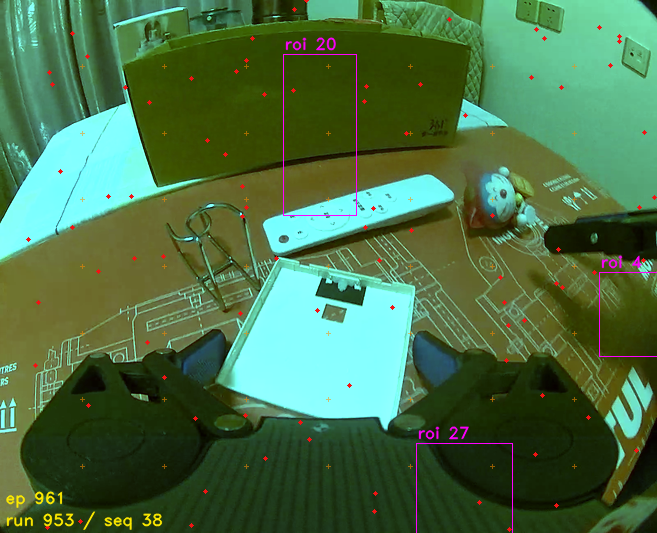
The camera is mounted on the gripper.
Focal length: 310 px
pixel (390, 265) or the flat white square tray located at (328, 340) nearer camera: the flat white square tray located at (328, 340)
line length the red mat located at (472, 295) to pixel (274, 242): 5.3 in
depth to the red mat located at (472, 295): 7.0 in
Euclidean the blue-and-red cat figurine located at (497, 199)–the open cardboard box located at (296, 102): 7.3 in
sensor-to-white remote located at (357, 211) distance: 8.4 in
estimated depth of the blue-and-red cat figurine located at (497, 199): 7.6 in
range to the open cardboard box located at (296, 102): 9.6 in
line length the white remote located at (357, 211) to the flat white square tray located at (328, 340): 3.8 in
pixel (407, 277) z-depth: 7.5 in
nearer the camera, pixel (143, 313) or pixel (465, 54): pixel (143, 313)
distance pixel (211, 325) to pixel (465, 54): 13.3 in
